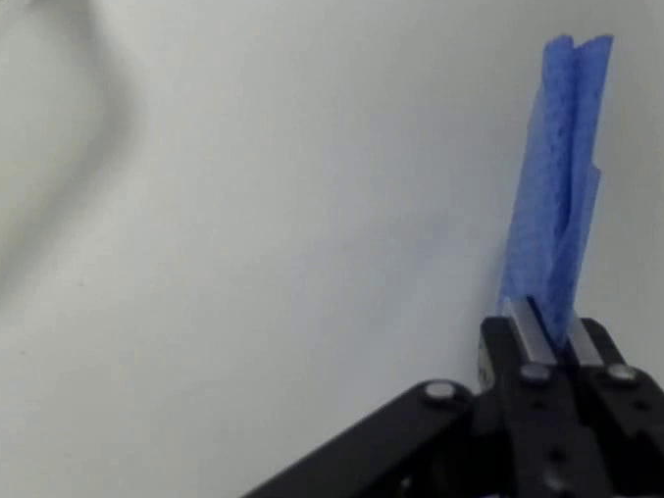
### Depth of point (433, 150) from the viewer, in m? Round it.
Looks like 0.28 m.

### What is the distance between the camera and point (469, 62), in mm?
275 mm.

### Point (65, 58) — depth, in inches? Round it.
That's 10 in.

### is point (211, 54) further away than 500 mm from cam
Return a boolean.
false

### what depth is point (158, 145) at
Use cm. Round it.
28 cm from the camera.

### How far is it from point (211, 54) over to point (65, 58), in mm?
About 49 mm, straight-line.

